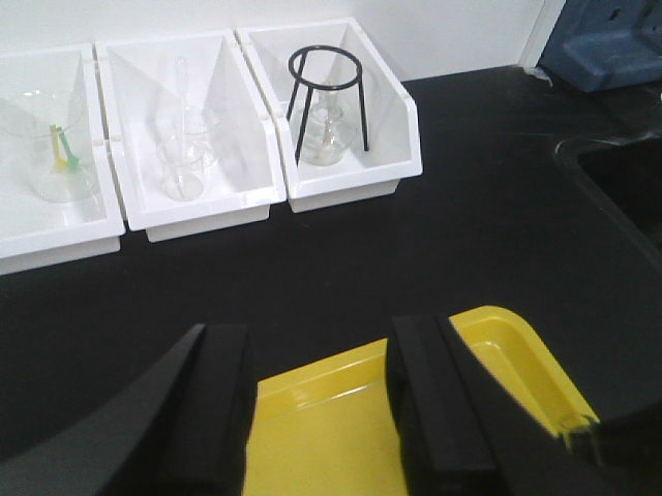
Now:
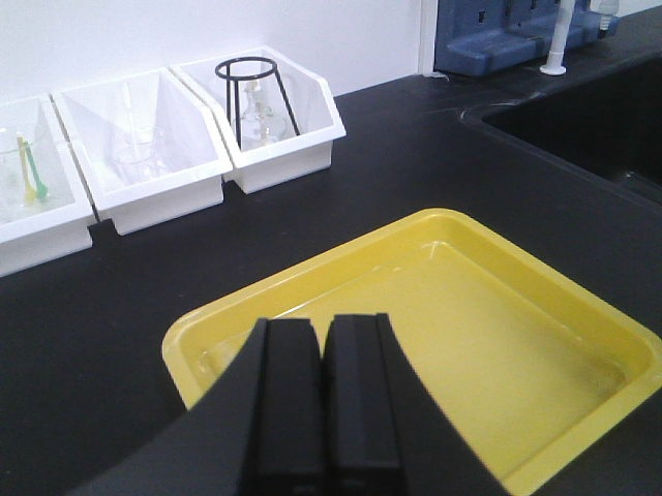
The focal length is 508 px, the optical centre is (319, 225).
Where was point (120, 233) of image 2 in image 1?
[151, 240]
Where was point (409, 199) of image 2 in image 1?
[472, 269]
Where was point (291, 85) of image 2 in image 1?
[371, 86]
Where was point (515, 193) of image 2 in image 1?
[593, 290]
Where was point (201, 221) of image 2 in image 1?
[240, 242]
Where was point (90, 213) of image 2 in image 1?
[121, 231]
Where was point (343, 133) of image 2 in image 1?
[419, 171]
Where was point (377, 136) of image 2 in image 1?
[453, 158]
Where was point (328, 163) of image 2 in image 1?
[392, 191]
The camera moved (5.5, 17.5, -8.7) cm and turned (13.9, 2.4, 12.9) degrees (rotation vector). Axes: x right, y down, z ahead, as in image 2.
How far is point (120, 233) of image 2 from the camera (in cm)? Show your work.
Match in image 1: (151, 240)
Lens distortion: small
Corrected for the turn = (151, 240) rotated by (-13.9, -2.4, -12.9) degrees = (141, 410)
Parallax in y = 410 - 233 = 177 px
Pixels from centre = 410 - 225 = 185 px
Depth = (focal length × move down - pixels from centre × move ahead) / parallax = (508 × 17.5 - 185 × (-8.7)) / 177 = (8890 - (-1609.5)) / 177 = 10499.5 / 177 = 59.3 cm
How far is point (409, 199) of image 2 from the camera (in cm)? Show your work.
Match in image 1: (472, 269)
Lens distortion: small
Corrected for the turn = (472, 269) rotated by (-13.9, -2.4, -12.9) degrees = (475, 361)
Parallax in y = 361 - 199 = 162 px
Pixels from centre = 361 - 225 = 136 px
Depth = (focal length × move down - pixels from centre × move ahead) / parallax = (508 × 17.5 - 136 × (-8.7)) / 162 = (8890 - (-1183.2)) / 162 = 10073.2 / 162 = 62.2 cm
